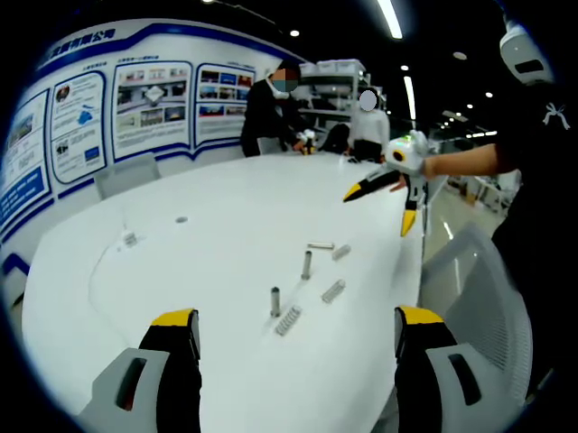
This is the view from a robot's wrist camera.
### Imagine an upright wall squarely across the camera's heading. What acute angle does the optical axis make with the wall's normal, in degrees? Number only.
28

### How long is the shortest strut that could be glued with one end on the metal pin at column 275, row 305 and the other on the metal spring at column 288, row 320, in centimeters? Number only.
0.9

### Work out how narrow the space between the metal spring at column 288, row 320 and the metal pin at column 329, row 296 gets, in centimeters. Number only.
4.9

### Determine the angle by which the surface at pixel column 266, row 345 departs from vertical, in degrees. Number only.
90

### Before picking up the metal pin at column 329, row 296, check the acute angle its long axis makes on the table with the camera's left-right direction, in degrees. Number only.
44

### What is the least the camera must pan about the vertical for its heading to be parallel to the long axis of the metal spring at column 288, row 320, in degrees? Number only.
29

